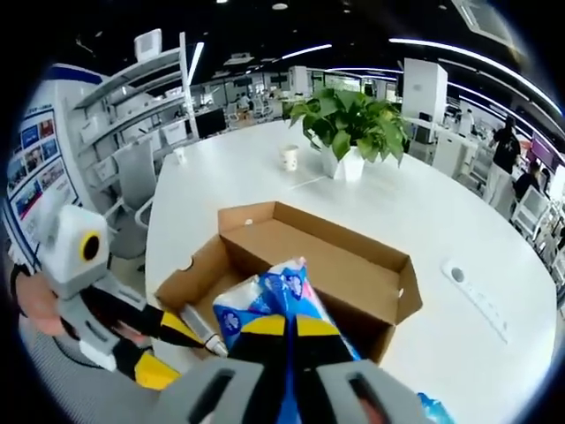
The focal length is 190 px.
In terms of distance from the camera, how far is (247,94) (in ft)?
15.202

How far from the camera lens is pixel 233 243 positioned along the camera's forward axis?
277 mm

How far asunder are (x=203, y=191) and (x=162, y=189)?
25.8cm

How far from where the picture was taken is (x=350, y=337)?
22.5cm

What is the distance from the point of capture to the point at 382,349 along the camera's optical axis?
5.76 inches

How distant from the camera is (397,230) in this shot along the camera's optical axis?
39.9 cm

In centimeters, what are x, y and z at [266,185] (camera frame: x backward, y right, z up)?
(-58.2, -7.9, 13.6)

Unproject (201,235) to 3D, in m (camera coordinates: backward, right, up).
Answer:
(-0.423, -0.220, -0.019)

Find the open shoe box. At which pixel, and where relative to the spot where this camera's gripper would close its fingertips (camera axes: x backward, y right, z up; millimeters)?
(340, 265), offset (-152, 66, -4)

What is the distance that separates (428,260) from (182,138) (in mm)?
2216

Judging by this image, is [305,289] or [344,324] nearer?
[305,289]

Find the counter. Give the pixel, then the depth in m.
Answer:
(415,221), 0.418 m

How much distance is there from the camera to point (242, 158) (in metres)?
0.791

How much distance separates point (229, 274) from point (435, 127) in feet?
11.444

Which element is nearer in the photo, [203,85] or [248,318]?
[248,318]

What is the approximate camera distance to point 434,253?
13.14 inches

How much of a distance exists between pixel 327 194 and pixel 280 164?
0.274 m

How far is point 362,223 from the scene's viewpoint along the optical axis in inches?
16.57

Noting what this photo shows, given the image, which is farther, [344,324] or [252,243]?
[252,243]
